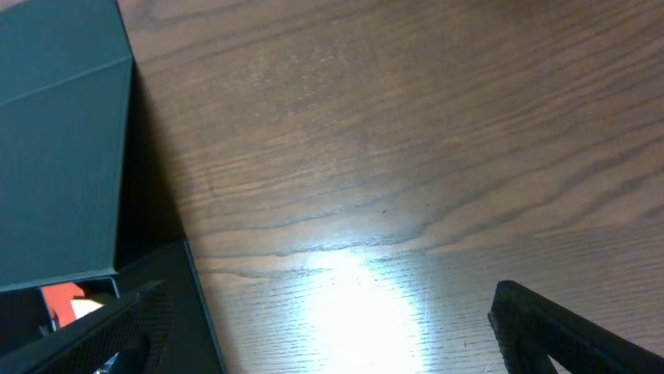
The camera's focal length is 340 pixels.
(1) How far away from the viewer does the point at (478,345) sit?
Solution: 26.9 centimeters
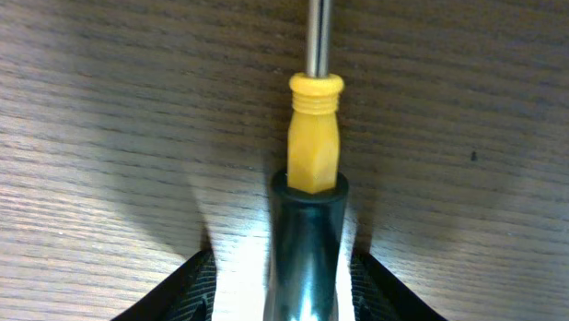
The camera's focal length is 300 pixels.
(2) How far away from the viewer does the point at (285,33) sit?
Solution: 6.4 centimeters
